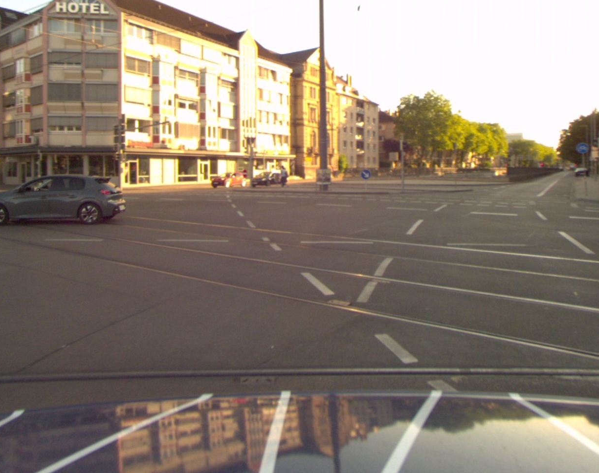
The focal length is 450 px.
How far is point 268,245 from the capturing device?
393 inches

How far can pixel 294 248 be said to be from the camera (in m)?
9.39

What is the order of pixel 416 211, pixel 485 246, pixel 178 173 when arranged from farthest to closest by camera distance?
pixel 178 173 > pixel 416 211 > pixel 485 246

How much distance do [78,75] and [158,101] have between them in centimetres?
768

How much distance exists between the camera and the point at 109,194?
12549 millimetres

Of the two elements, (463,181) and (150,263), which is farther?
(463,181)

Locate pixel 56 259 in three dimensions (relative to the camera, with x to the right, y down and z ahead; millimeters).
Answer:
(-4649, 403, 8455)

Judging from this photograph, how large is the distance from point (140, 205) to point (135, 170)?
35.3 metres

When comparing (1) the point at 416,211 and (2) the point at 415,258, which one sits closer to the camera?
(2) the point at 415,258

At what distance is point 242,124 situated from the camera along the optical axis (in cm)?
5422

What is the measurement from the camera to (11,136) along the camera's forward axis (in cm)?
4443

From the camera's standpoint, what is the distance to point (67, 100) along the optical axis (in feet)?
127

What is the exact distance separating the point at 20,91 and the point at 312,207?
1524 inches

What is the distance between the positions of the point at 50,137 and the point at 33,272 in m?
44.0

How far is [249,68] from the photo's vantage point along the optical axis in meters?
54.3

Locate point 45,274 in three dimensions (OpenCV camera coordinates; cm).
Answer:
(-410, 58, 717)

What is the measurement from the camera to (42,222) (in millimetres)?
12254

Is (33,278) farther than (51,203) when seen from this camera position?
No

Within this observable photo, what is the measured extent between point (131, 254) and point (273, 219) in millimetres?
6113

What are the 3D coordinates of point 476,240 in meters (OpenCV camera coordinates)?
(4.03, 0.03, 10.51)

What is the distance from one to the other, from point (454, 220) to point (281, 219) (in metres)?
5.40

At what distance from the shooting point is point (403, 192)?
26434 millimetres

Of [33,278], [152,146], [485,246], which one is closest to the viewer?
[33,278]
